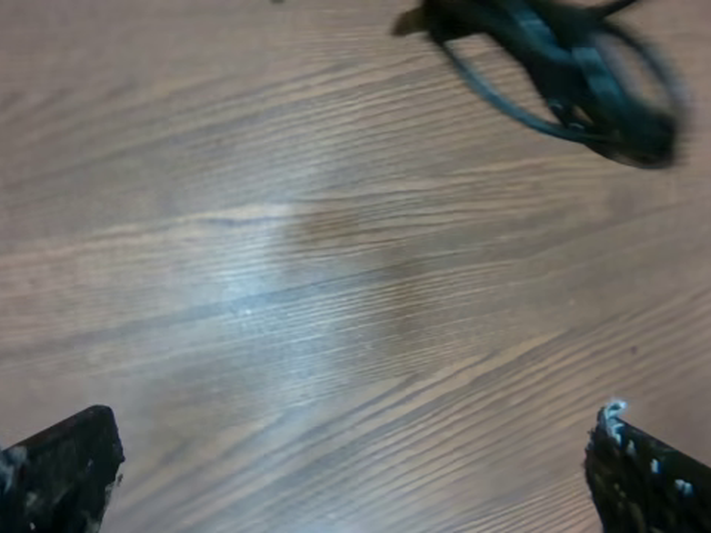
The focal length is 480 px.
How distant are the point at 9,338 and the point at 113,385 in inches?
3.01

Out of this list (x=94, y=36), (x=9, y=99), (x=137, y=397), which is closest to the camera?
(x=137, y=397)

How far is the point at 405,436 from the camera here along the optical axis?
14.85 inches

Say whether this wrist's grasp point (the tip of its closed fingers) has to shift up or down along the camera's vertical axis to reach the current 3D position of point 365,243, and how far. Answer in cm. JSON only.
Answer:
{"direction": "up", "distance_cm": 5.3}

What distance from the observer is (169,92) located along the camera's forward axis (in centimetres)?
39.6

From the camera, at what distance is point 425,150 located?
438 millimetres

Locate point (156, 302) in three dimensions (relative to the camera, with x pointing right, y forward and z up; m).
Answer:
(-0.148, 0.358, -0.027)

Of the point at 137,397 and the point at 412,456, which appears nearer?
the point at 137,397

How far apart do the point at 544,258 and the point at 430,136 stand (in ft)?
0.503

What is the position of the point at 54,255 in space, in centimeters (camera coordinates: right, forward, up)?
(-21.9, 34.9, 0.8)

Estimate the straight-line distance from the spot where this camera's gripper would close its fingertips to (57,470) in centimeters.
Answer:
5.1

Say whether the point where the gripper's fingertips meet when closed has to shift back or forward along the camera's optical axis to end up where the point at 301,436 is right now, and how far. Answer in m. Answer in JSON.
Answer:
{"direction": "forward", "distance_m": 0.265}

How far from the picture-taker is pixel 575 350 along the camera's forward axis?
1.401 ft

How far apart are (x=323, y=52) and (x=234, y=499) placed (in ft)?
1.237

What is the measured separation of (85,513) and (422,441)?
1.067 feet

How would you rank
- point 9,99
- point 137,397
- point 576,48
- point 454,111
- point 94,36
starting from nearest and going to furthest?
point 576,48, point 137,397, point 9,99, point 94,36, point 454,111

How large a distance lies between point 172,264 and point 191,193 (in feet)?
0.194

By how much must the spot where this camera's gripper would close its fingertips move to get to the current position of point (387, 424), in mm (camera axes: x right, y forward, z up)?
(25, 281, -90)

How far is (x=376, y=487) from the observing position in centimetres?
36.4

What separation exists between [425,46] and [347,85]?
0.094 meters

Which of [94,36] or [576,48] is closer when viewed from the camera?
[576,48]

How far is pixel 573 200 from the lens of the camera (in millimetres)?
462

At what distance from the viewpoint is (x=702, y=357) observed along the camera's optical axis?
0.457 meters

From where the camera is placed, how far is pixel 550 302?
43.2 cm

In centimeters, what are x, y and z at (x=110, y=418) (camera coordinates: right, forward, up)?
(-4.8, 9.5, -3.0)

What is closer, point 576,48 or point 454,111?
point 576,48

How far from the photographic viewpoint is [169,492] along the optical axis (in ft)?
1.092
